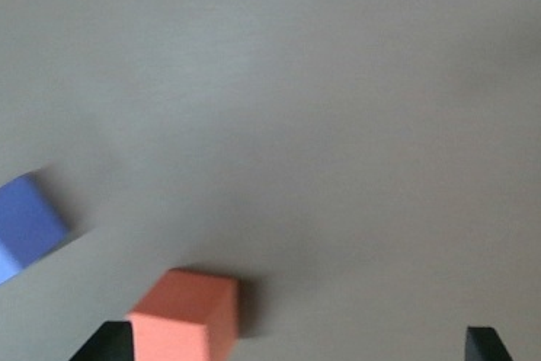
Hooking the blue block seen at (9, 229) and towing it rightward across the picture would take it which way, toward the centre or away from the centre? toward the centre
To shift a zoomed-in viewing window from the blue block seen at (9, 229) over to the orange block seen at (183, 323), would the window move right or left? right
